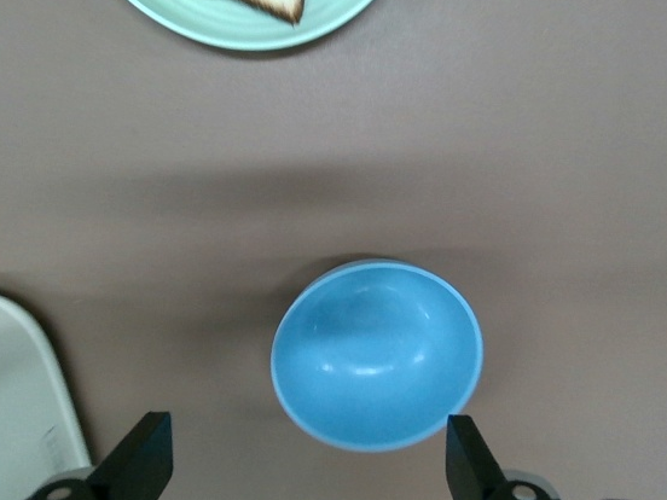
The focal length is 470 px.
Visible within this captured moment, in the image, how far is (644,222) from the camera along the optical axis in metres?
0.33

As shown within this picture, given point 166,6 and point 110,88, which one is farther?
point 110,88

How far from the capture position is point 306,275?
33.1 cm

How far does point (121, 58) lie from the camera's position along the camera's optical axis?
0.929 feet

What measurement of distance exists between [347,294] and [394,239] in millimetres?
50

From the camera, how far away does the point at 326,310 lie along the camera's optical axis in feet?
1.07

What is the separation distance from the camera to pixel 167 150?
0.987 ft

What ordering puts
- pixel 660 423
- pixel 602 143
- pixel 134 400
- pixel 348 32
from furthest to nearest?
1. pixel 660 423
2. pixel 134 400
3. pixel 602 143
4. pixel 348 32

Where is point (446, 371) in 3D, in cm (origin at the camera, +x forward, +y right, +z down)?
(32.3, 7.8, 8.4)

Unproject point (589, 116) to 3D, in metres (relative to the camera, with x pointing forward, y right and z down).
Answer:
(0.306, 0.170, -0.089)

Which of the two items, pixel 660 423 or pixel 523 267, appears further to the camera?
pixel 660 423

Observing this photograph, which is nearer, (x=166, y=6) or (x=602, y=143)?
(x=166, y=6)

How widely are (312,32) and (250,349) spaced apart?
0.22m

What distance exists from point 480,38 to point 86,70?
0.798 feet

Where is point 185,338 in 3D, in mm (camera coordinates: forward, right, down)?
(341, -107, 64)

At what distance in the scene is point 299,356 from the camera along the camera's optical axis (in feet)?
1.04

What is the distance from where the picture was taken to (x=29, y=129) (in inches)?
11.55

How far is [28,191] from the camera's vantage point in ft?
1.00

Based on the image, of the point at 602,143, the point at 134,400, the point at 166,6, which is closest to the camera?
the point at 166,6

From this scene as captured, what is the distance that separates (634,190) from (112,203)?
1.172 feet

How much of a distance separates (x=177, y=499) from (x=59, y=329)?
17.0 cm

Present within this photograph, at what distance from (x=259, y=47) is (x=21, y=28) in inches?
5.64

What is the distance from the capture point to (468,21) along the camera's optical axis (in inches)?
11.25
